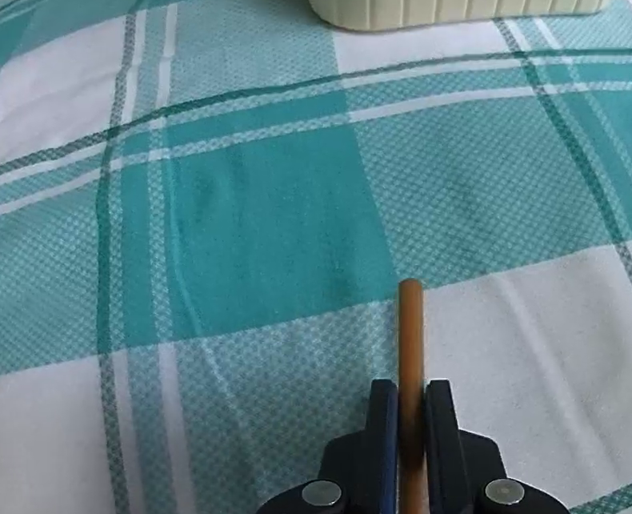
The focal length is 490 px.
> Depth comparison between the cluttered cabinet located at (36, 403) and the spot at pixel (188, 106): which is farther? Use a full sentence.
I don't see the cluttered cabinet anywhere in the frame.
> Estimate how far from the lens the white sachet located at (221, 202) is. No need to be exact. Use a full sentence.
I don't see any white sachet in this image.
